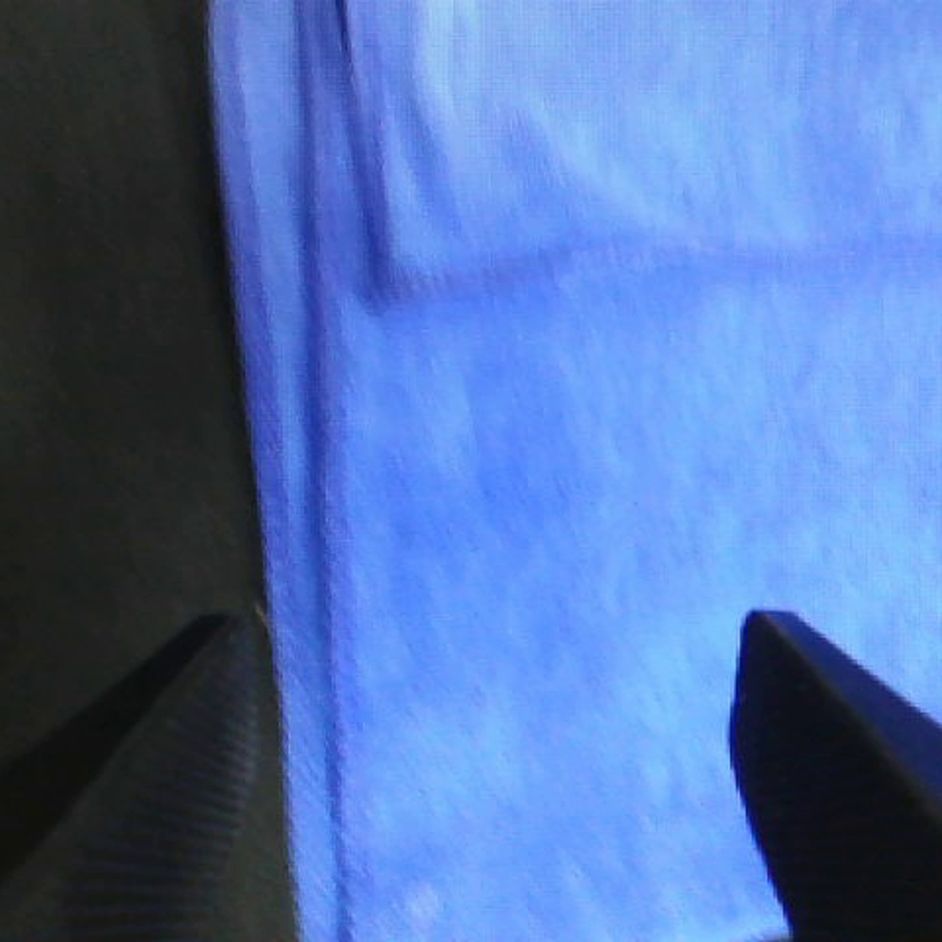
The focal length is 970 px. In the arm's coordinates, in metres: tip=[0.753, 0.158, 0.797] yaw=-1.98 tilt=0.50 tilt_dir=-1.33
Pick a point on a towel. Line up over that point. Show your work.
Towel: pixel (654, 491)
Spot straight below the gripper: (349, 577)
Offset right in the picture ≈ 0.066 m
Offset up in the picture ≈ 0.013 m
Picture right, in the arm's axes = (cos(yaw), sin(yaw)) = (cos(-1.98), sin(-1.98)) = (-0.398, -0.917)
Picture up, in the arm's axes = (-sin(yaw), cos(yaw)) = (0.917, -0.398)
Move = offset right * picture right + offset up * picture up = 0.066 * (-0.398, -0.917) + 0.013 * (0.917, -0.398) = (-0.014, -0.066) m
New position = tip + move = (0.753, 0.158) + (-0.014, -0.066) = (0.739, 0.092) m
Distance to move = sqrt((-0.014)^2 + (-0.066)^2) = 0.067 m
Already lined up (within 0.02 m)? 0.067 >= 0.02, so no
